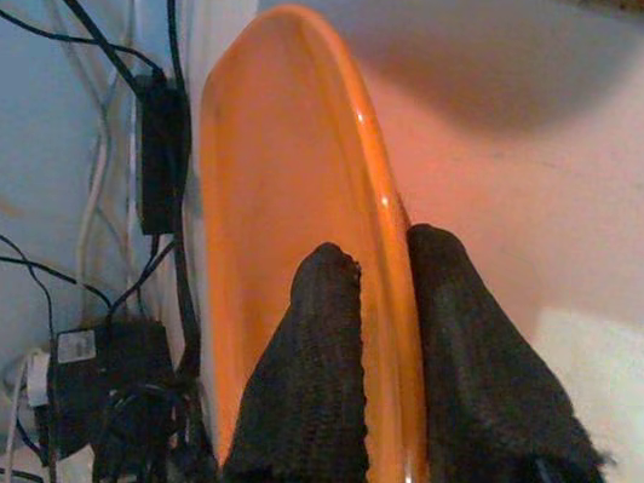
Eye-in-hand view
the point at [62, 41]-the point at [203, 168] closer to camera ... point at [203, 168]
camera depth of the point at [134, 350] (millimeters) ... 510
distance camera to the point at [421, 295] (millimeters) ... 82
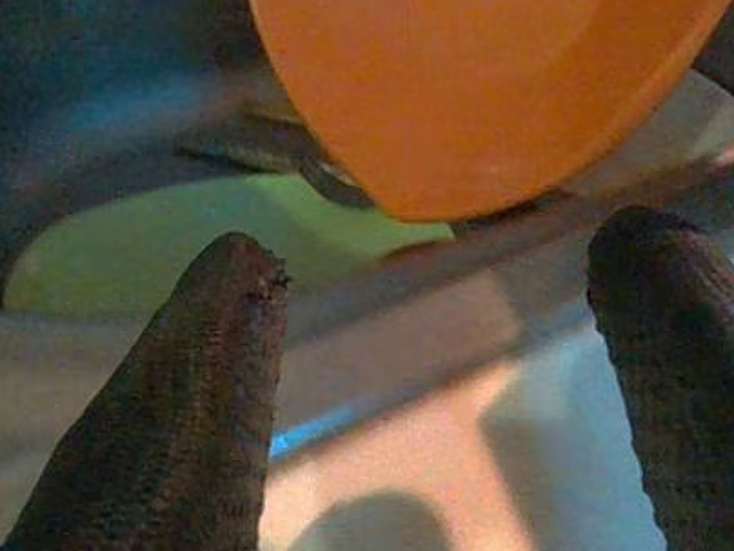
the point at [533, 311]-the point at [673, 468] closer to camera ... point at [673, 468]
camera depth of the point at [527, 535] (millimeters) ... 135
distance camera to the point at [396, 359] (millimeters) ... 154
